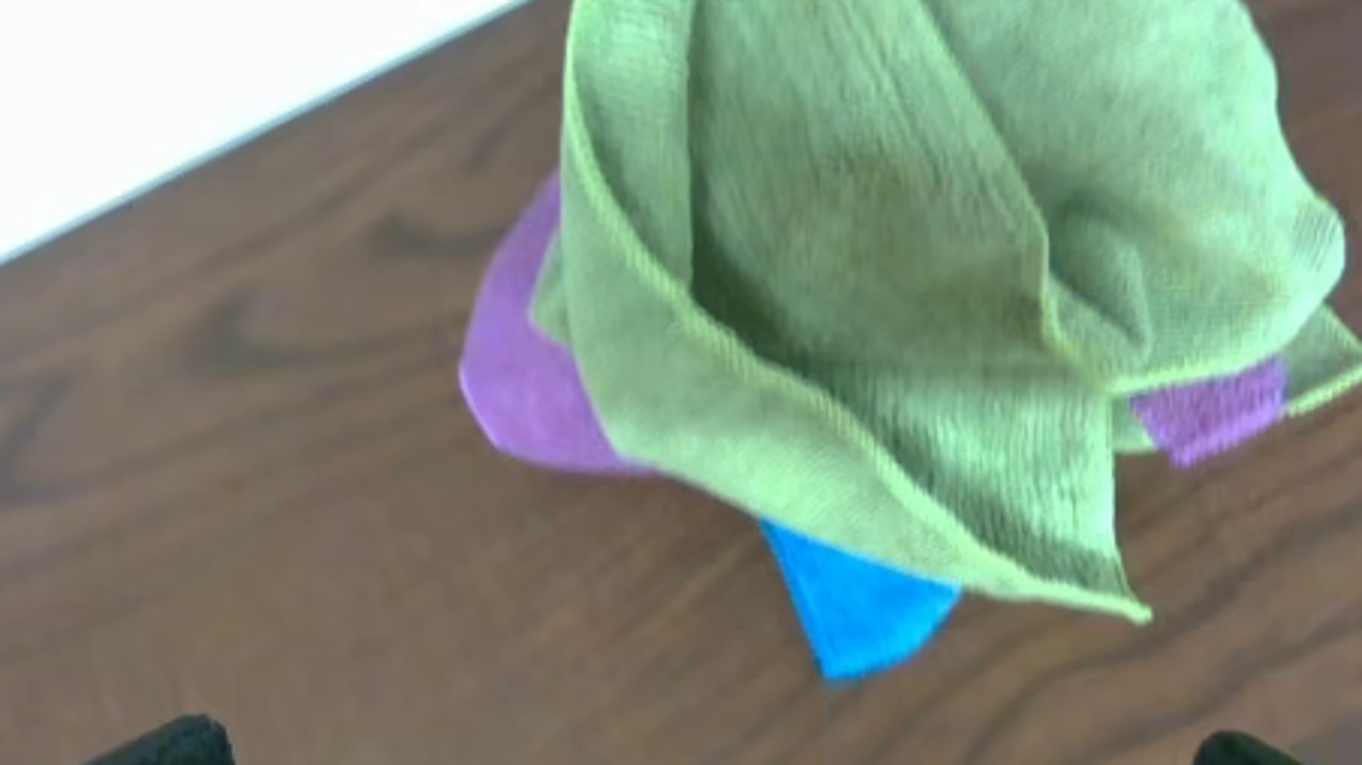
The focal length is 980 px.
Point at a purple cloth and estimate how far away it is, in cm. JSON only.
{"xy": [1203, 417], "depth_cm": 23.7}
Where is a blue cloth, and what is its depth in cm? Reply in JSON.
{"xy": [875, 609], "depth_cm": 28.3}
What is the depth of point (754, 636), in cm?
29.7
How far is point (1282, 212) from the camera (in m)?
0.231
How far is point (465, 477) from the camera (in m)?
0.328
